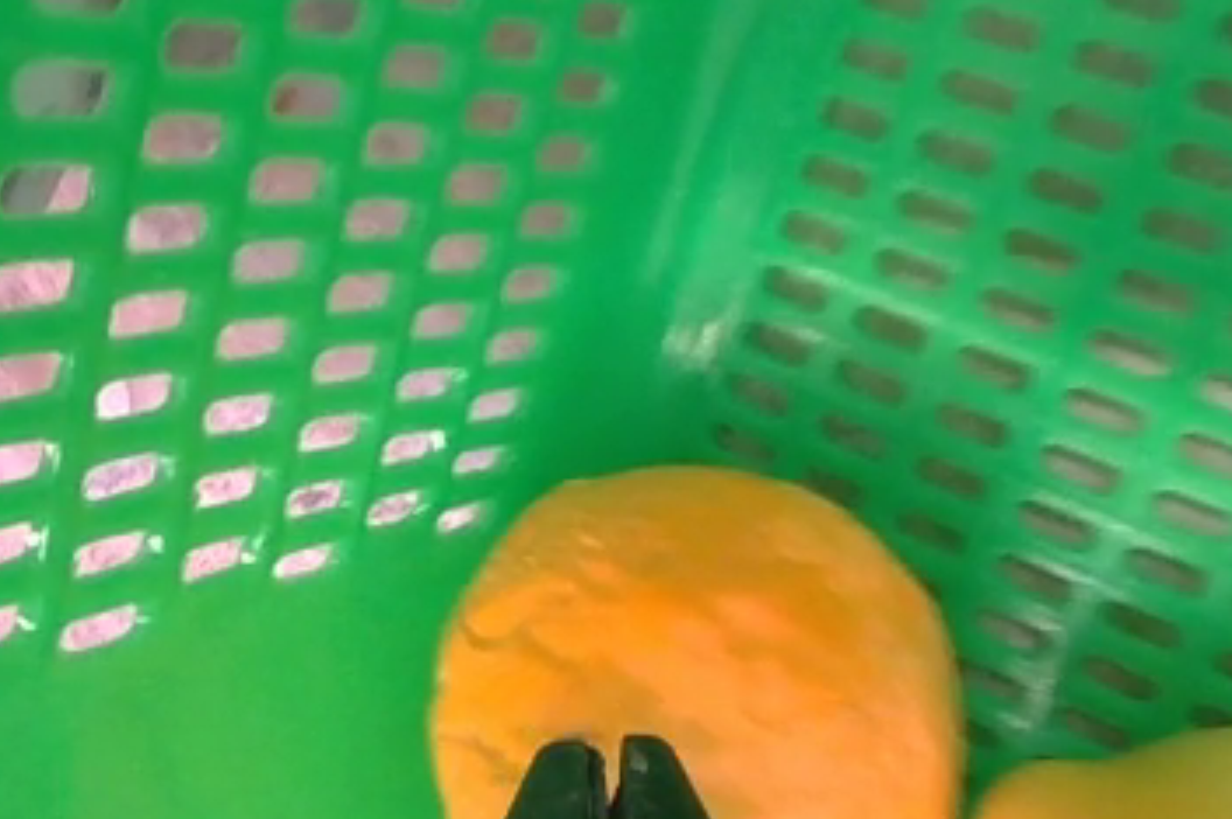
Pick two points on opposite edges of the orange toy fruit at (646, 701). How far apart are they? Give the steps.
Actual size ~ 5.1 cm
Edges: (451, 632), (952, 810)
Apparent size = sqrt((952 - 451)**2 + (810 - 632)**2) = 532 px
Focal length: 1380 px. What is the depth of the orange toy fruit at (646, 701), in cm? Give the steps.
Depth = focal length * actual size / apparent size = 1380 * 5.1 / 532 = 13.2 cm
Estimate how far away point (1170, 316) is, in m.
0.140
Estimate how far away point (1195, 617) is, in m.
0.143
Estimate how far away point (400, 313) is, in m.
0.135
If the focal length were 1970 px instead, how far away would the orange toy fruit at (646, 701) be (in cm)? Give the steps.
Depth = focal length * actual size / apparent size = 1970 * 5.1 / 532 = 18.9 cm
